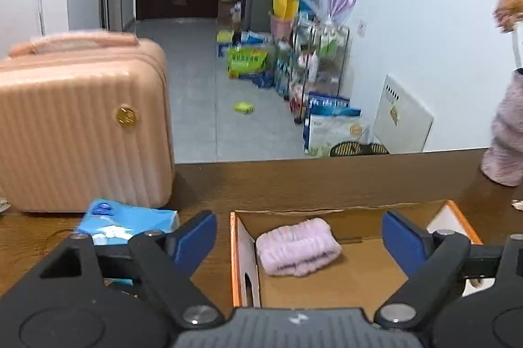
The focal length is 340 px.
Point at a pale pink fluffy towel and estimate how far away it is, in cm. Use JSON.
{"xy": [290, 250], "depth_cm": 40.4}
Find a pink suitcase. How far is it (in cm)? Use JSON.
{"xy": [71, 119], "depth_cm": 35.0}
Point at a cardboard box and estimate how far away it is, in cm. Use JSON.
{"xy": [365, 274], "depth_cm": 43.0}
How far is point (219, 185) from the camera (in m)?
0.56
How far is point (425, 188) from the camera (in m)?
0.61
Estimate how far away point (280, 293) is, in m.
0.39
